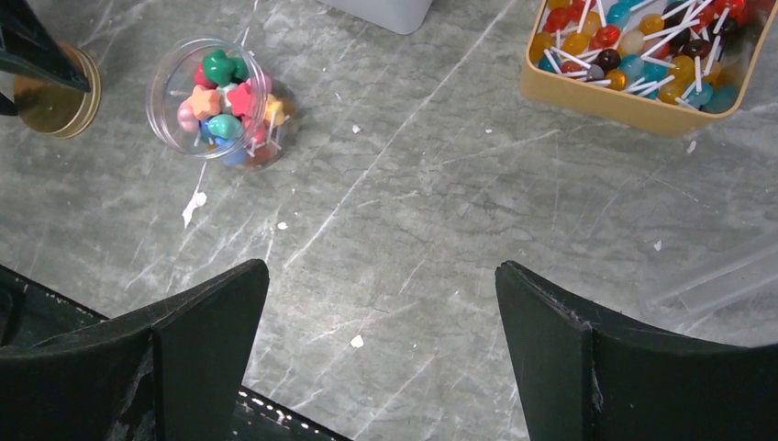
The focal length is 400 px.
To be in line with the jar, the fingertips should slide 123 mm left.
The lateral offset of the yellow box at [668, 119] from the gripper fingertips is 165 mm right.
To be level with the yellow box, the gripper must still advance 112 mm.
